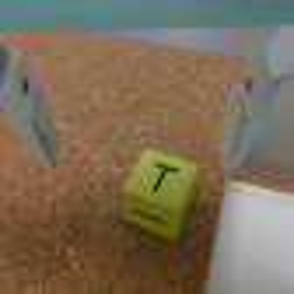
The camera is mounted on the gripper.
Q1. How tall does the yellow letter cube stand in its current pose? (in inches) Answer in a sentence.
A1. Its top is 1.3 in up.

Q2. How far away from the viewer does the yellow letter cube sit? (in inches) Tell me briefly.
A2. Roughly 8.1 in from the viewpoint.

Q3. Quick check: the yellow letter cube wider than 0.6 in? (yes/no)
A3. Yes.

